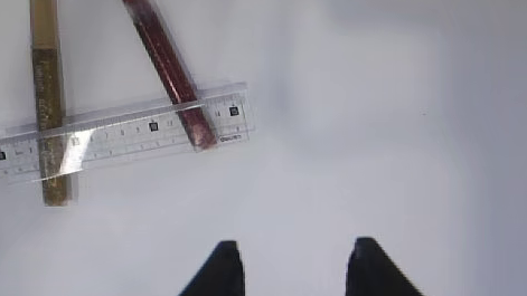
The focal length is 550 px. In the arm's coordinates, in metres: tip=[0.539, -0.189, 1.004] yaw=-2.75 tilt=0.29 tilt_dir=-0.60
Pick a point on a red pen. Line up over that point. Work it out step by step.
Red pen: at (156, 40)
Going straight down, the gripper lands at: (340, 118)
Offset right in the image ≈ -0.109 m
Offset up in the image ≈ 0.045 m
Image right, in the arm's axes = (cos(yaw), sin(yaw)) = (cos(-2.75), sin(-2.75)) = (-0.924, -0.382)
Image up, in the arm's axes = (-sin(yaw), cos(yaw)) = (0.382, -0.924)
Move = offset right * image right + offset up * image up = -0.109 * (-0.924, -0.382) + 0.045 * (0.382, -0.924) = (0.118, 0.000) m
New position = tip + move = (0.539, -0.189) + (0.118, 0.000) = (0.657, -0.189) m
Length of the move = sqrt(0.118^2 + 0.000^2) = 0.118 m
Lined up before moving (within 0.02 m)? 0.118 >= 0.02, so no
